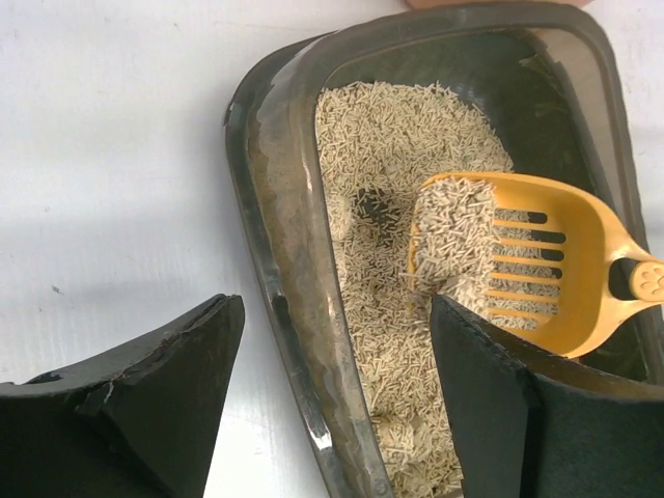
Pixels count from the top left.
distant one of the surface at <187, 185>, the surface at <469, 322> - the surface at <187, 185>
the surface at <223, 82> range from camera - 11.0 inches
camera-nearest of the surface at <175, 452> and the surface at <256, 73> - the surface at <175, 452>
